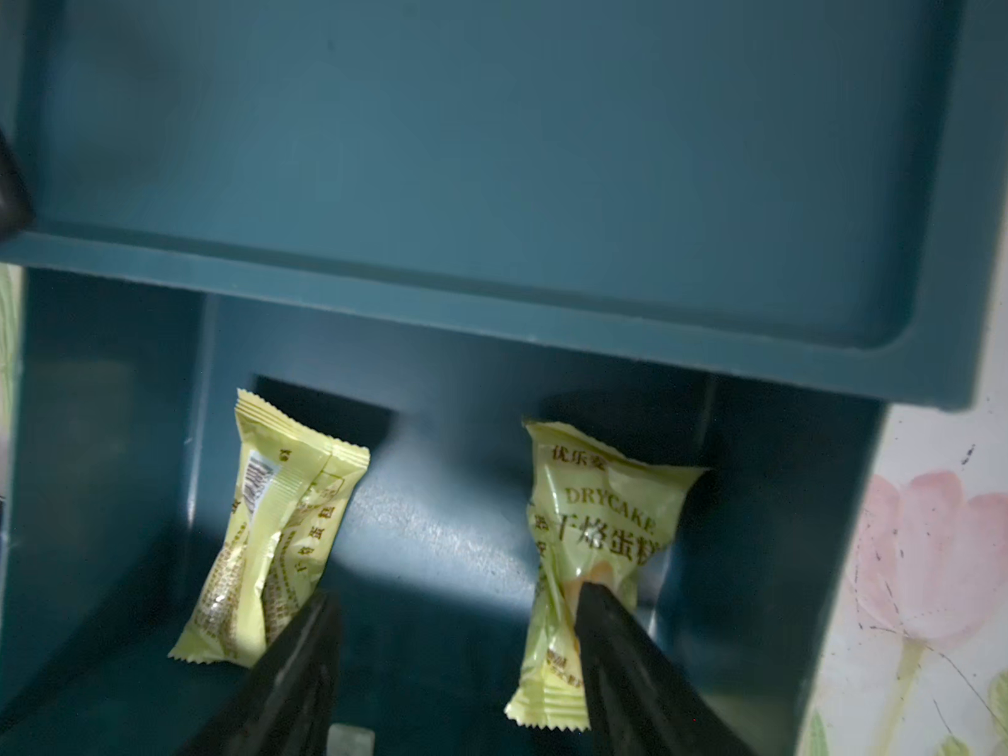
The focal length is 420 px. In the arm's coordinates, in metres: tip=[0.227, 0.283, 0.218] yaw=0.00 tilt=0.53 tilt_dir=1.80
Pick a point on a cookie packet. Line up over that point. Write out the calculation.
Cookie packet: at (286, 455)
Spot straight below the gripper: (476, 536)
Offset right in the picture ≈ -0.061 m
Offset up in the picture ≈ 0.027 m
Picture right, in the arm's axes = (cos(yaw), sin(yaw)) = (cos(0.00), sin(0.00)) = (1.000, 0.000)
Picture up, in the arm's axes = (-sin(yaw), cos(yaw)) = (0.000, 1.000)
Move = offset right * picture right + offset up * picture up = -0.061 * (1.000, 0.000) + 0.027 * (0.000, 1.000) = (-0.061, 0.027) m
Goal = tip + move = (0.227, 0.283) + (-0.061, 0.027) = (0.166, 0.310) m
Length of the move = sqrt((-0.061)^2 + 0.027^2) = 0.067 m
Lined up already (within 0.02 m)? 0.067 >= 0.02, so no
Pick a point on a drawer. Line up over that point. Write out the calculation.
Drawer: at (139, 358)
Spot straight below the gripper: (476, 536)
Offset right in the picture ≈ -0.102 m
Offset up in the picture ≈ 0.055 m
Picture right, in the arm's axes = (cos(yaw), sin(yaw)) = (cos(0.00), sin(0.00)) = (1.000, 0.000)
Picture up, in the arm's axes = (-sin(yaw), cos(yaw)) = (0.000, 1.000)
Move = offset right * picture right + offset up * picture up = -0.102 * (1.000, 0.000) + 0.055 * (0.000, 1.000) = (-0.102, 0.055) m
Goal = tip + move = (0.227, 0.283) + (-0.102, 0.055) = (0.125, 0.338) m
Length of the move = sqrt((-0.102)^2 + 0.055^2) = 0.116 m
Lined up already (within 0.02 m)? 0.116 >= 0.02, so no
